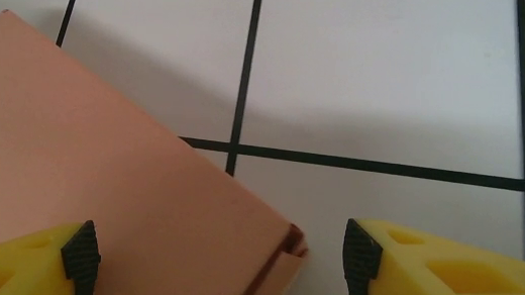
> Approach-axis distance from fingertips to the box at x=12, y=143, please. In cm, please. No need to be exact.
Around 4 centimeters.
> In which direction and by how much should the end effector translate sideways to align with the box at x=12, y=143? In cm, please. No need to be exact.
Left 7 centimeters.
